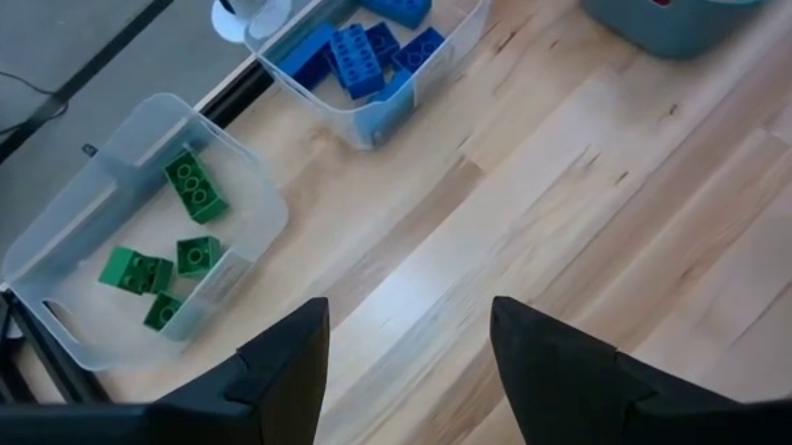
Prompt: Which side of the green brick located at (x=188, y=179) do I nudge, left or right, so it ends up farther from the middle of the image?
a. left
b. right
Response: b

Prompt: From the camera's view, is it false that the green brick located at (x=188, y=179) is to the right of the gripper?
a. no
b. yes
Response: b

